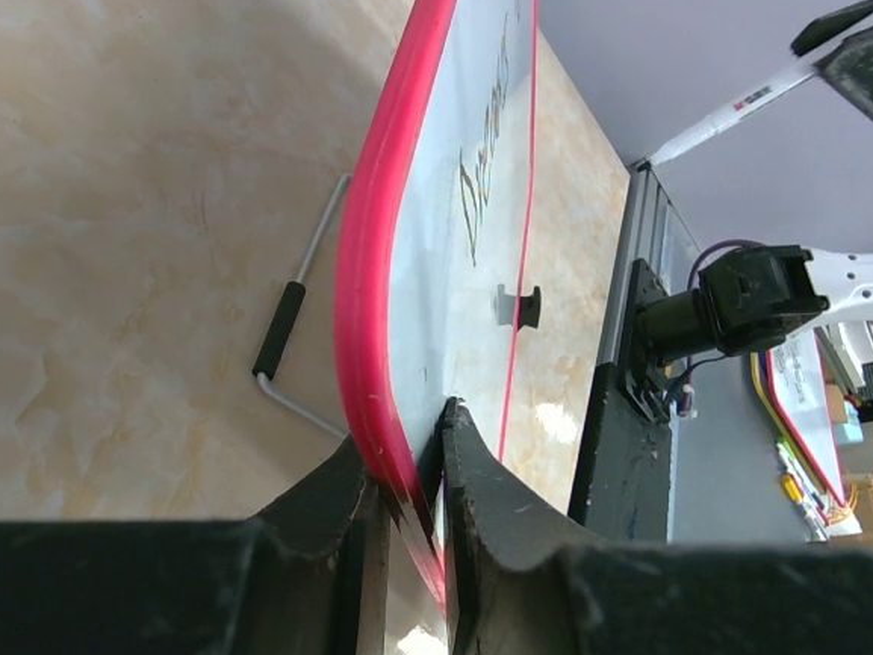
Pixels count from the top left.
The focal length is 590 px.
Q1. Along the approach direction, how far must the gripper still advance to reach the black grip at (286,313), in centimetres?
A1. 11

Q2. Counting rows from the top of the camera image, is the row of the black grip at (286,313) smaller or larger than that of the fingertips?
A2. smaller

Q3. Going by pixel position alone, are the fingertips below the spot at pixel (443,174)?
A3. yes

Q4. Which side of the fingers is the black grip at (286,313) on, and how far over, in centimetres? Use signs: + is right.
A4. -6

